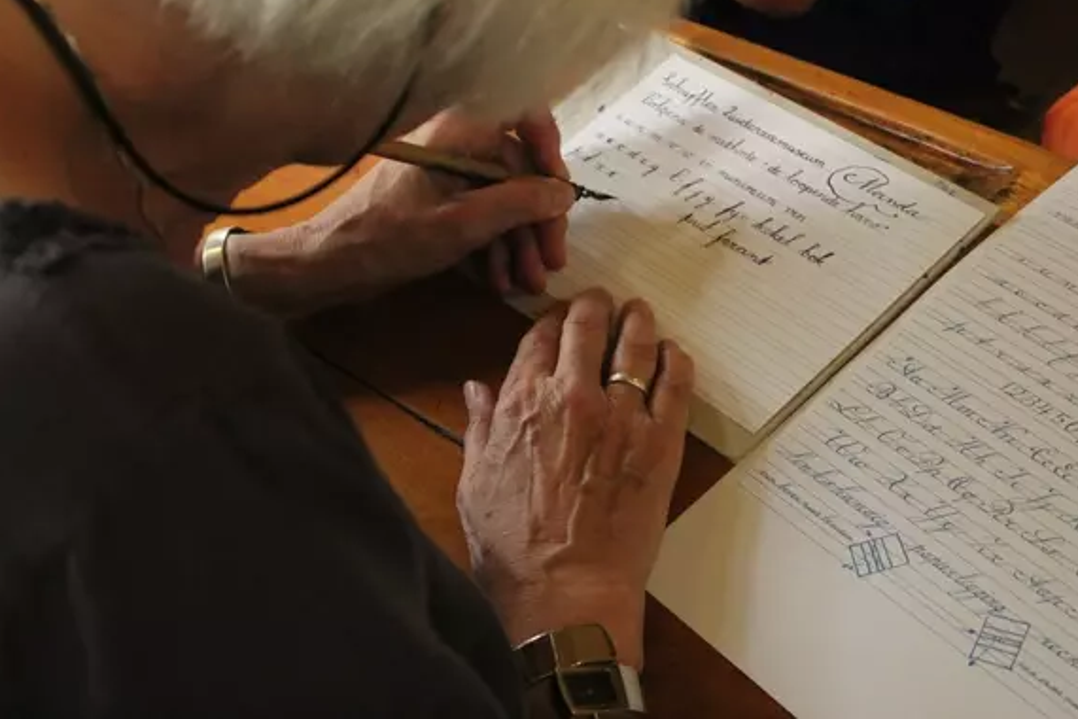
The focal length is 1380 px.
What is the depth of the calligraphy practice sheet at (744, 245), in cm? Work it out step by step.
Edges: (584, 87), (861, 345)
Real span ≈ 24.5 cm
Apparent span = √((861 − 584)² + (345 − 87)²) = 379 px
Distance = focal length × real span ÷ apparent span = 1380 × 24.5 ÷ 379 = 89.2 cm
